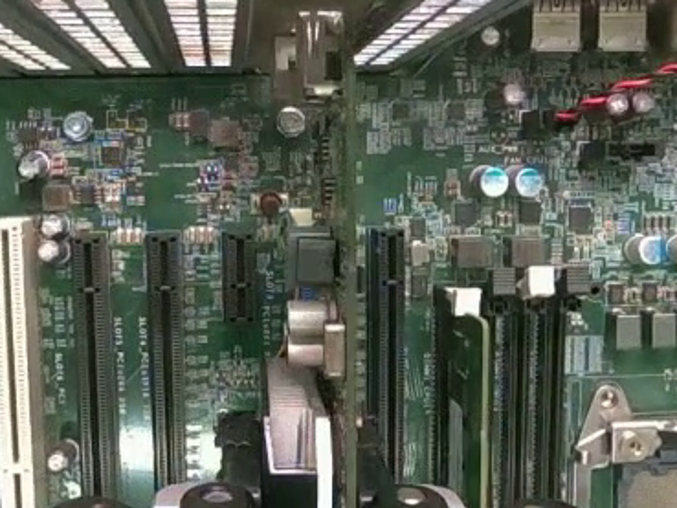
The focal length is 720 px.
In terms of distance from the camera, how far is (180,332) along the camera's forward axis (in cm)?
20.0

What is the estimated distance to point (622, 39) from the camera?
19.5 cm

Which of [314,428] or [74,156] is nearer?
[314,428]

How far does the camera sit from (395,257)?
0.200 m

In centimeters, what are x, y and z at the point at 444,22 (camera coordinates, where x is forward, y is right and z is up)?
(13.5, 1.9, 4.3)

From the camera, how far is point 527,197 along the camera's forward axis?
20.2 cm

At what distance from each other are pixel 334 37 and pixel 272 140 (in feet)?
0.268

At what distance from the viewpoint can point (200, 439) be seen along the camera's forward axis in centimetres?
20.4

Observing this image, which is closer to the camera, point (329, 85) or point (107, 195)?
point (329, 85)

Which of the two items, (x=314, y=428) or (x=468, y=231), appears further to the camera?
(x=468, y=231)

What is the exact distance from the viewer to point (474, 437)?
19.0 cm

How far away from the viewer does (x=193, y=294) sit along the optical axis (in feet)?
0.657

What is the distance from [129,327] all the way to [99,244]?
0.026 metres

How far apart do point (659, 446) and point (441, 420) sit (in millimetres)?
67

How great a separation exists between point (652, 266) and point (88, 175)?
16.3 cm

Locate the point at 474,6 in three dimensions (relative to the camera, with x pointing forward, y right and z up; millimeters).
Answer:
(121, 22, 41)

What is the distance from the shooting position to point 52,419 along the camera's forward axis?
0.196m
